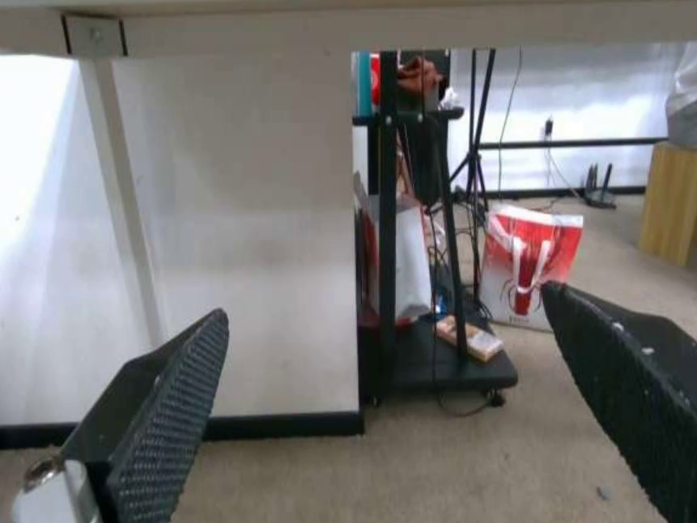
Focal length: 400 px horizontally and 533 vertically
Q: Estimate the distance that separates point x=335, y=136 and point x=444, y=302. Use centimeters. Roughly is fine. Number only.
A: 69
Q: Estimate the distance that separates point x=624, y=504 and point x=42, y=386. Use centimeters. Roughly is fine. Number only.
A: 128
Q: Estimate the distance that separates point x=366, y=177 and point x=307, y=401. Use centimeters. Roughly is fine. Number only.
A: 53
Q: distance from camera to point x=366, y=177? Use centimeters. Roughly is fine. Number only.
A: 119
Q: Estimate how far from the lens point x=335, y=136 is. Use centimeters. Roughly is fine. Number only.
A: 79
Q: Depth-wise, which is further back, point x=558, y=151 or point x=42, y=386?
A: point x=558, y=151
